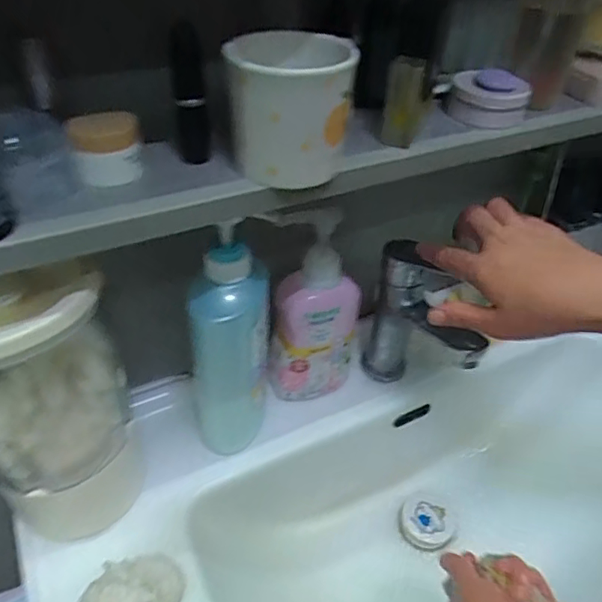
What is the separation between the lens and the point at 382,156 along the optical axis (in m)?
0.370

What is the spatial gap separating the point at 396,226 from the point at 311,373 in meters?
0.213

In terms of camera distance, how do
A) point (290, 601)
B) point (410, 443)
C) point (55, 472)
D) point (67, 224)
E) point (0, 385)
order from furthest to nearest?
point (410, 443) → point (290, 601) → point (55, 472) → point (0, 385) → point (67, 224)

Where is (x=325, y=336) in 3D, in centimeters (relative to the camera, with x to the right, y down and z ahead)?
(2.4, 3.5, 53.3)

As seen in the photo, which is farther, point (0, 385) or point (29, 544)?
point (29, 544)

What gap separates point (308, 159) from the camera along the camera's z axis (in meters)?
0.321

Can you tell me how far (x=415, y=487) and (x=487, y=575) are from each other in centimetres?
26.1

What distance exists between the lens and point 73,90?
33.4 cm

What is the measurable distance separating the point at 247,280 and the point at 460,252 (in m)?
0.178

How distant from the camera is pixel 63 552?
45.5 centimetres

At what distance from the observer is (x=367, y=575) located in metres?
0.613

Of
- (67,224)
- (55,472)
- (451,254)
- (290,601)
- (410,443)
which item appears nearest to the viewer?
(67,224)

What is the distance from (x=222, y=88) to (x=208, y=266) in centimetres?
14.0

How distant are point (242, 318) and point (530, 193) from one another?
0.419 m

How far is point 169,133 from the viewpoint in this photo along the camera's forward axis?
342mm

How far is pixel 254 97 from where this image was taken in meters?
0.298

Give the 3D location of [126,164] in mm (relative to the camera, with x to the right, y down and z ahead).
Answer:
(-104, -82, 322)

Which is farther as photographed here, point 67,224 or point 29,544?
point 29,544

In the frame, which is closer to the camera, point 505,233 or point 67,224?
point 67,224

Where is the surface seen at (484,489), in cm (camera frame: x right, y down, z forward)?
(22.9, 23.4, 67.0)

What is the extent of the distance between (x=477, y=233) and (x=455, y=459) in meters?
0.359

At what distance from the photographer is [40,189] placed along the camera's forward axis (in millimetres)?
304

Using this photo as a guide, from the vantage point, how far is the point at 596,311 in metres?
0.360
